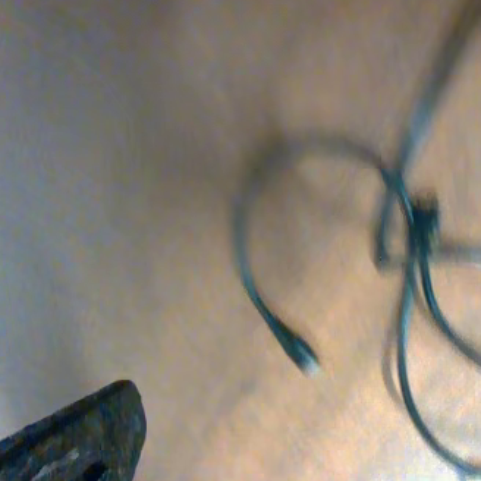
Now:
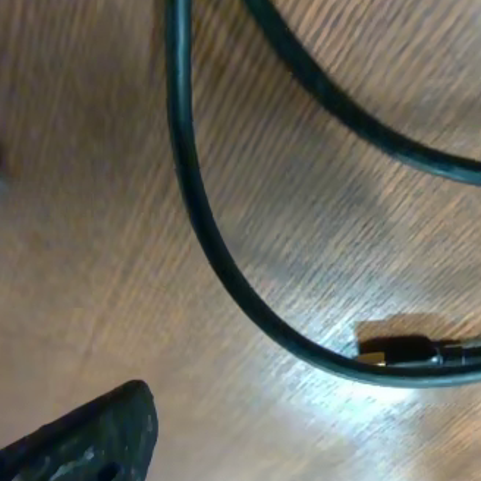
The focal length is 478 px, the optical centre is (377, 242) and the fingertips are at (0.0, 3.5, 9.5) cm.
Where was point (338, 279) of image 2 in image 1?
[459, 429]
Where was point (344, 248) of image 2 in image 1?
[463, 412]
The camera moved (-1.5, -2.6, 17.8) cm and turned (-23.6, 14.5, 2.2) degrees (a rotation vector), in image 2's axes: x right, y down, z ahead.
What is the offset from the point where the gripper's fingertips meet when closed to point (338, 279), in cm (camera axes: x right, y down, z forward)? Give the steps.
Match in image 1: (459, 429)
Lens distortion: small
With the camera's turn undone = (459, 429) rotated by (23.6, -14.5, -2.2) degrees = (337, 221)
Disparity in y = 221 - 279 = -58 px
Pixels from centre = 221 - 242 = -21 px
Depth = (focal length * move down - pixels from centre * move ahead) / disparity = (478 * (-2.6) - (-21) * 17.8) / (-58) = (-1242.8 - (-373.8)) / (-58) = -869 / (-58) = 15.0 cm
Right of the camera = (x - centre x) * depth / focal length = (338 - 377) * 15.0 / 478 = -1.2 cm
Down from the camera = (y - centre y) * depth / focal length = (279 - 242) * 15.0 / 478 = 1.2 cm
Offset = (right, down, depth) - fingertips = (-1.2, 1.2, 15.0) - (0.0, 3.5, 9.5) = (-1.2, -2.3, 5.5) cm
Is that point where the fingertips would close? no
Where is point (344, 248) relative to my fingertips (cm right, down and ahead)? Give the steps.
Match in image 1: (463, 412)
Lens distortion: small
With the camera's turn undone = (463, 412) rotated by (23.6, -14.5, -2.2) degrees = (340, 206)
Disparity in y = 206 - 248 = -42 px
Pixels from centre = 206 - 242 = -36 px
Depth = (focal length * move down - pixels from centre * move ahead) / disparity = (478 * (-2.6) - (-36) * 17.8) / (-42) = (-1242.8 - (-640.8)) / (-42) = -602 / (-42) = 14.3 cm
Right of the camera = (x - centre x) * depth / focal length = (344 - 377) * 14.3 / 478 = -1.0 cm
Down from the camera = (y - centre y) * depth / focal length = (248 - 242) * 14.3 / 478 = 0.2 cm
Offset = (right, down, depth) - fingertips = (-1.0, 0.2, 14.3) - (0.0, 3.5, 9.5) = (-1.0, -3.3, 4.8) cm
Is that point where the fingertips would close? no
